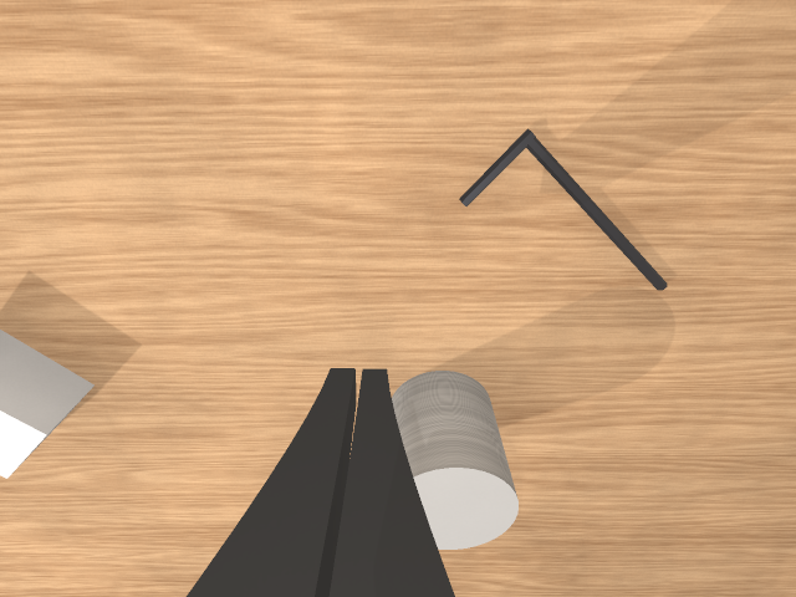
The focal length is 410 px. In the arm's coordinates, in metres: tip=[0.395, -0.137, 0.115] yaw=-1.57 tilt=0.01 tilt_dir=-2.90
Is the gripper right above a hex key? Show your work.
Hex key: pixel (573, 190)
Spot straight below the gripper: (370, 296)
Gap right in the image ≈ 0.069 m
Gap up in the image ≈ 0.044 m
Image right, in the arm's axes = (cos(yaw), sin(yaw)) = (cos(-1.57), sin(-1.57)) = (0.001, -1.000)
Image up, in the arm's axes = (-sin(yaw), cos(yaw)) = (1.000, 0.001)
Move = gap right * image right + gap up * image up = 0.069 * (0.001, -1.000) + 0.044 * (1.000, 0.001) = (0.044, -0.069) m
New position = tip + move = (0.395, -0.137) + (0.044, -0.069) = (0.439, -0.206) m
Distance to move = sqrt(0.044^2 + (-0.069)^2) = 0.082 m
Lined up (within 0.02 m)? 0.082 >= 0.02, so no
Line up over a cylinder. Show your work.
Cylinder: pixel (455, 458)
Spot straight below the gripper: (370, 296)
Gap right in the image ≈ 0.031 m
Gap up in the image ≈ -0.036 m
Image right, in the arm's axes = (cos(yaw), sin(yaw)) = (cos(-1.57), sin(-1.57)) = (0.001, -1.000)
Image up, in the arm's axes = (-sin(yaw), cos(yaw)) = (1.000, 0.001)
Move = gap right * image right + gap up * image up = 0.031 * (0.001, -1.000) + (-0.036) * (1.000, 0.001) = (-0.036, -0.031) m
New position = tip + move = (0.395, -0.137) + (-0.036, -0.031) = (0.359, -0.168) m
Distance to move = sqrt((-0.036)^2 + (-0.031)^2) = 0.048 m
Already lined up (within 0.02 m)? 0.048 >= 0.02, so no
